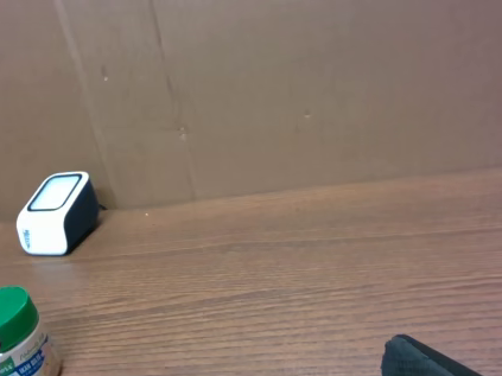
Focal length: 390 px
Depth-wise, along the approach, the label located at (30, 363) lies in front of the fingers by 16.5 cm.
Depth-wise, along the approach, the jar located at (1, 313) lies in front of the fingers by 17.7 cm.
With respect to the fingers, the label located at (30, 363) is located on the left.
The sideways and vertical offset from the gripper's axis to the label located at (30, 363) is 14.2 cm left and 17.7 cm down.
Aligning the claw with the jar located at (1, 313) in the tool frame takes 16.3 cm left and 13.5 cm down.
